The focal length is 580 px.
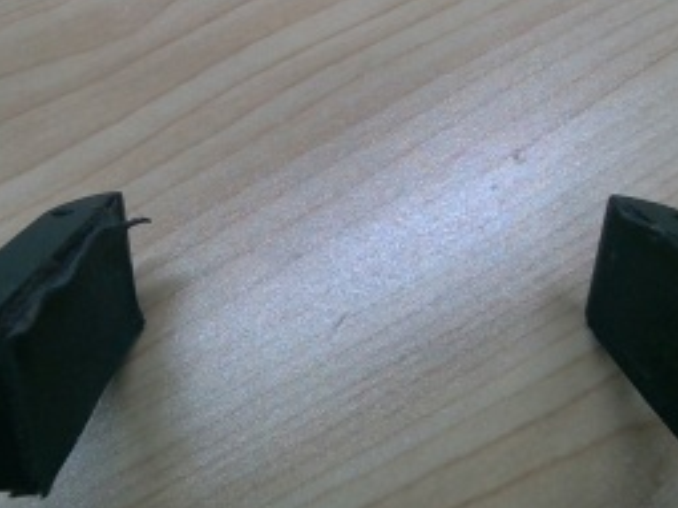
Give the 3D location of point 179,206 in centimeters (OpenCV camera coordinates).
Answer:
(-3.1, -0.9, 11.2)

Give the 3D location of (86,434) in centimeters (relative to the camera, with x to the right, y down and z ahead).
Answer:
(-4.2, 3.0, 9.5)

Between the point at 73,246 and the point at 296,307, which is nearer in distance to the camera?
the point at 73,246

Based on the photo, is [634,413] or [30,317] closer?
[30,317]

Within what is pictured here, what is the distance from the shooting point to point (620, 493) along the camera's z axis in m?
0.095

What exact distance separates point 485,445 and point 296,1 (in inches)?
4.09

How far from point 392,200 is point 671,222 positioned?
4.9cm

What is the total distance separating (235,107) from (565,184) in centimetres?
7.0

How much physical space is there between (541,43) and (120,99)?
9.4 centimetres

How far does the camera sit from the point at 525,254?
11.1 cm

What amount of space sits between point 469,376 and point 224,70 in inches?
3.20

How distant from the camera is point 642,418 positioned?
100 mm

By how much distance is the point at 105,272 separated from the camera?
0.081 m

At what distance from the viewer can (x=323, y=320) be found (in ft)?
0.342

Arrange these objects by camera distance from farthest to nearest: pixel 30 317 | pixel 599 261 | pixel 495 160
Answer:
pixel 495 160
pixel 599 261
pixel 30 317

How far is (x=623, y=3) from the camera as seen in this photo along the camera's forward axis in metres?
0.137

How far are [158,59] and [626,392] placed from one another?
11.4cm

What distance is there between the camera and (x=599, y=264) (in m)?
0.092

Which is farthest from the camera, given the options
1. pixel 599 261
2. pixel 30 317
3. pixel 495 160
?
pixel 495 160

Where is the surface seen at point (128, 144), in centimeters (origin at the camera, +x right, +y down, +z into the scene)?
(-4.3, -2.2, 11.7)

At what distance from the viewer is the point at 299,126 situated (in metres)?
0.120

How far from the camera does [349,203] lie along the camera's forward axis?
11.3 cm
